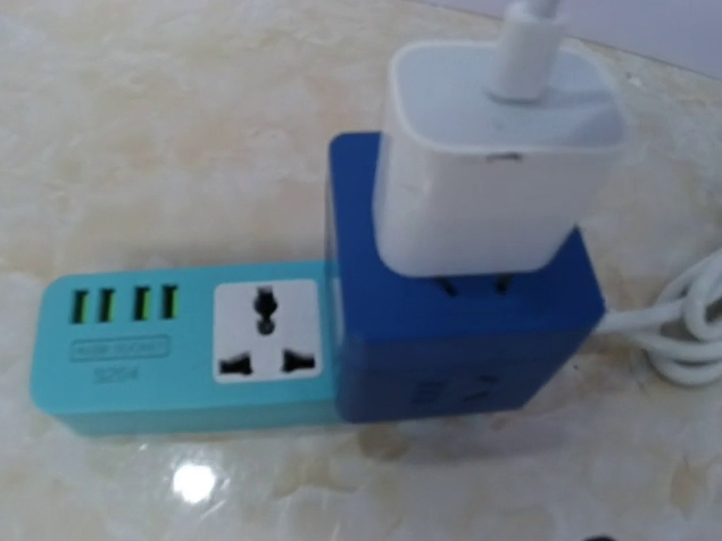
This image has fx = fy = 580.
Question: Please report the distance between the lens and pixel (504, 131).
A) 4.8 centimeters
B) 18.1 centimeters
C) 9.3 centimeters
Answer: C) 9.3 centimeters

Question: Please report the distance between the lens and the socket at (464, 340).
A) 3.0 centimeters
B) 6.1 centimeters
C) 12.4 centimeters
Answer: C) 12.4 centimeters

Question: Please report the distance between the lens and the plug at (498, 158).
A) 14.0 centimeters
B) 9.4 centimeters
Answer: B) 9.4 centimeters

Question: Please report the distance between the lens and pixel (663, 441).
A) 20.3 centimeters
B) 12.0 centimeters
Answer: A) 20.3 centimeters

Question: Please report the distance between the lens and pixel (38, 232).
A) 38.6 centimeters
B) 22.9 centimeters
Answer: B) 22.9 centimeters

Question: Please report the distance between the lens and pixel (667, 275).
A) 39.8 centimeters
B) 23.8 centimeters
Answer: B) 23.8 centimeters

